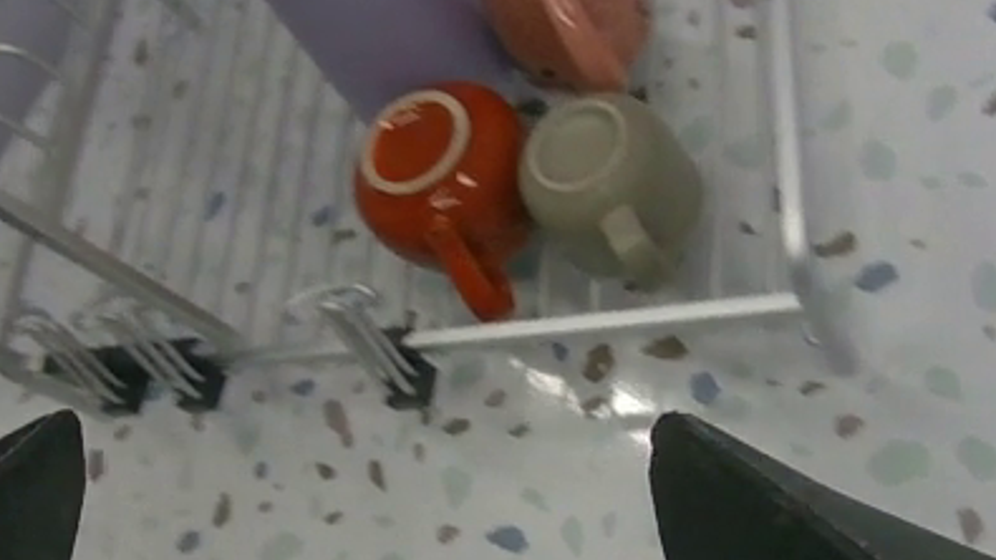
Query: If you average the pixel positions of the lavender tumbler at pixel 387,18 and the beige cup at pixel 611,187, is the result to the left or right of the beige cup at pixel 611,187?
Result: Left.
Query: Would the dish rack at pixel 172,195 have to move leftward in the picture to reach its centre?
Result: No.
Query: Starting at the lavender tumbler at pixel 387,18 and applying the offset to the beige cup at pixel 611,187 twice, on which side of the beige cup at pixel 611,187 do you land, right or left?
Result: Right.
